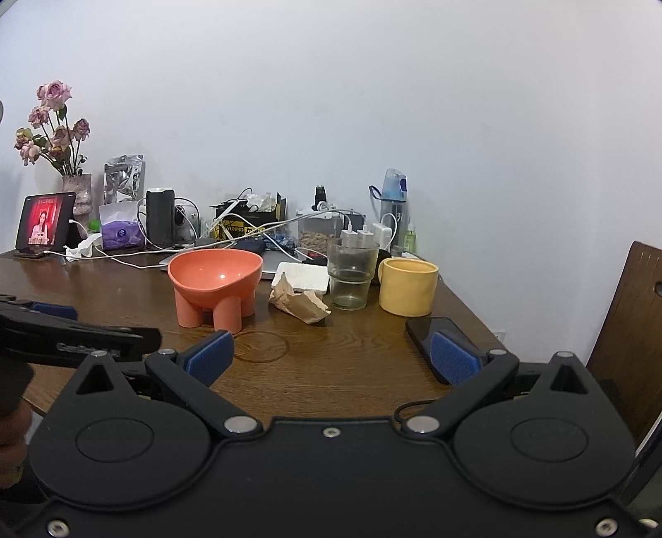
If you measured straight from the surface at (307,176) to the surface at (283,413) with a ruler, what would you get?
69.4 centimetres.

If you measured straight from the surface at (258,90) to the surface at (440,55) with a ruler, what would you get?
55.1 centimetres.

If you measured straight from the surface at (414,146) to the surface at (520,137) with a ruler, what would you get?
36.7 centimetres.

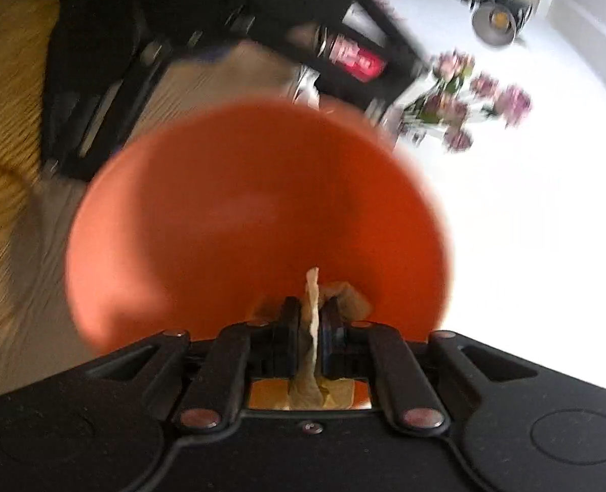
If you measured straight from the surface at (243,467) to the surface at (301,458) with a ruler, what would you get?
0.8 centimetres.

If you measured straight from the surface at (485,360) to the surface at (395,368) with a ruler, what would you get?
2.2 centimetres.

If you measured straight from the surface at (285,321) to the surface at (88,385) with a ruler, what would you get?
6.0 centimetres.

